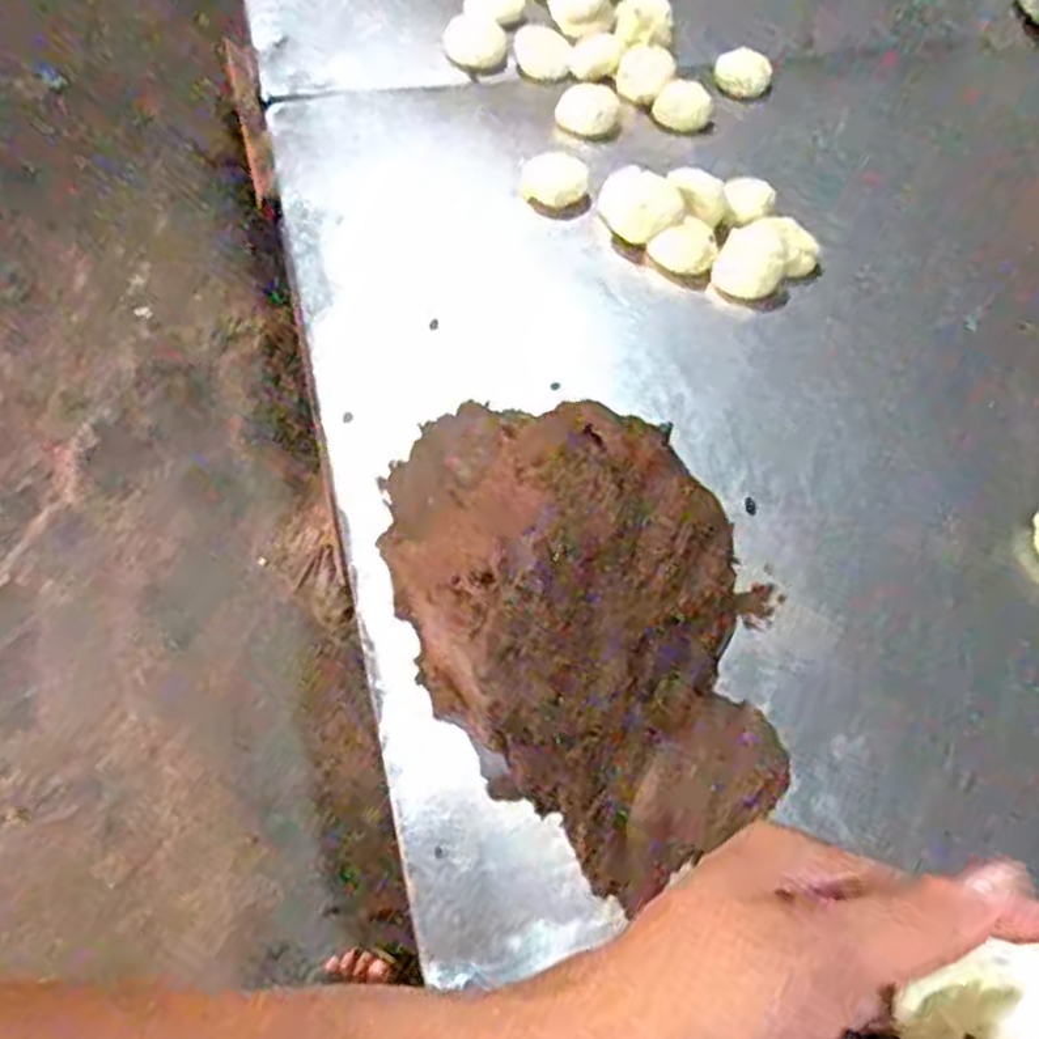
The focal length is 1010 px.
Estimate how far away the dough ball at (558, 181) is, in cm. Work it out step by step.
Edges: (519, 181), (588, 181)
Actual size ~ 6.3 cm
Apparent size = 588 - 519 = 69 px
Distance = focal length * actual size / apparent size = 1010 * 6.3 / 69 = 92.2 cm
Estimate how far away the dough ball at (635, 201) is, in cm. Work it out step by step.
Edges: (607, 227), (669, 182)
Actual size ~ 6.8 cm
Apparent size = sqrt((669 - 607)**2 + (227 - 182)**2) = 77 px
Distance = focal length * actual size / apparent size = 1010 * 6.8 / 77 = 89.2 cm
